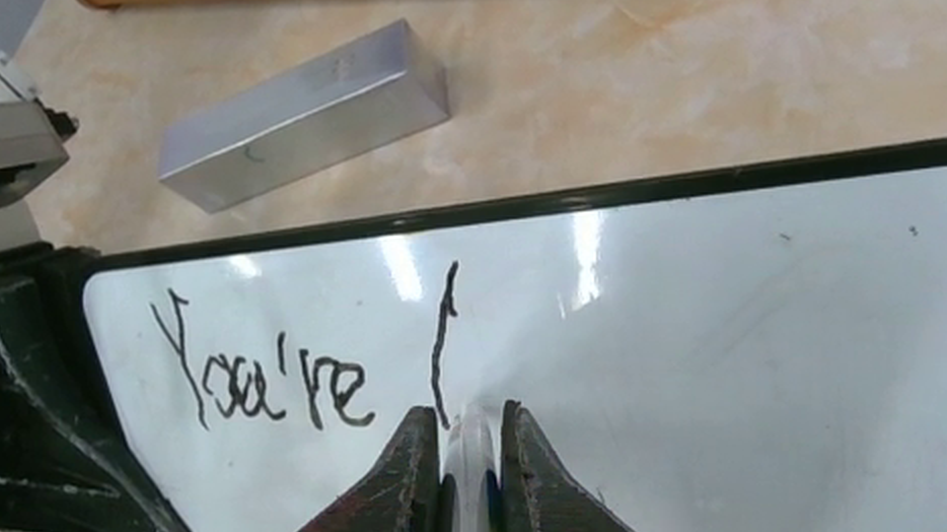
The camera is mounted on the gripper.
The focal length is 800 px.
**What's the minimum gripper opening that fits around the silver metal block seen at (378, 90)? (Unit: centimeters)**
5.5

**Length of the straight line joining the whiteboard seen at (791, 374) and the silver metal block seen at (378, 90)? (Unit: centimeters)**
28.2

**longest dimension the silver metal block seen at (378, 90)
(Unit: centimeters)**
17.2

